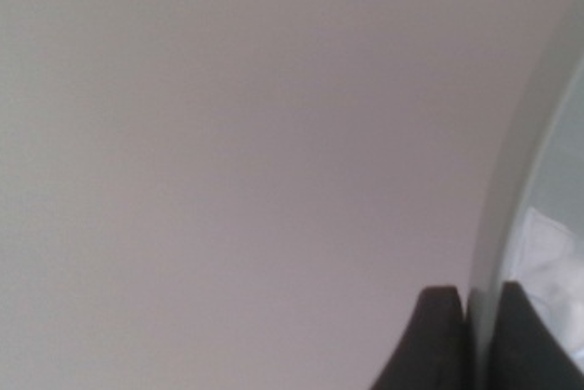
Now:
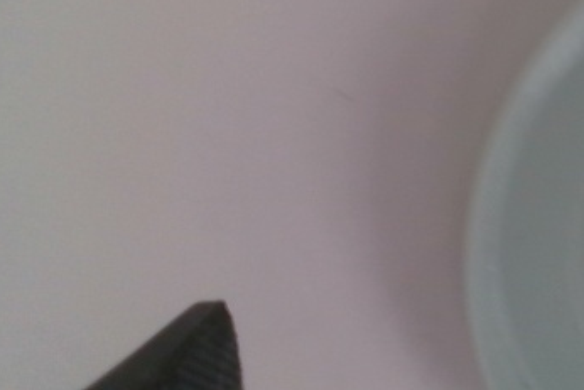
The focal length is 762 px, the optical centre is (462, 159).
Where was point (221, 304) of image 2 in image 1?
on the gripper
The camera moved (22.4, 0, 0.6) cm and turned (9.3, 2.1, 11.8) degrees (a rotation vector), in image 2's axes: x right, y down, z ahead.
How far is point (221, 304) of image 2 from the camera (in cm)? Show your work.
In image 1: it moves with the camera, so can't triangulate
Depth by eye: about 11.3 cm
